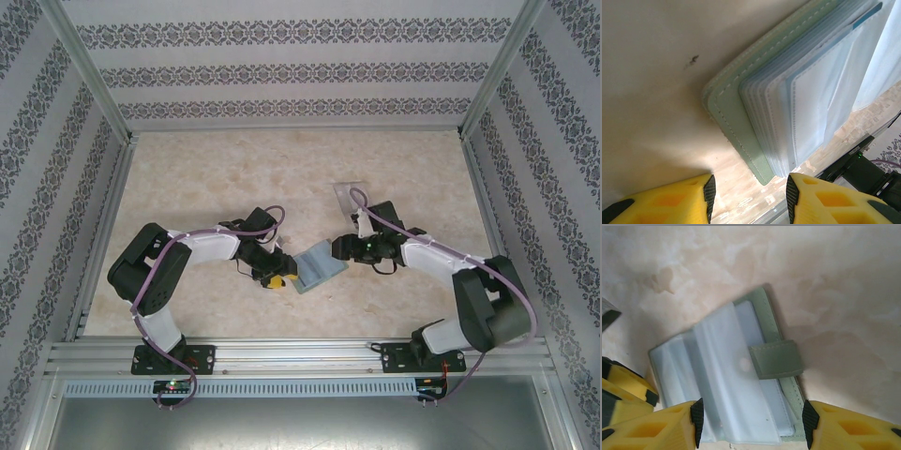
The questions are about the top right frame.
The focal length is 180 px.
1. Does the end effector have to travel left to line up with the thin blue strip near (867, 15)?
No.
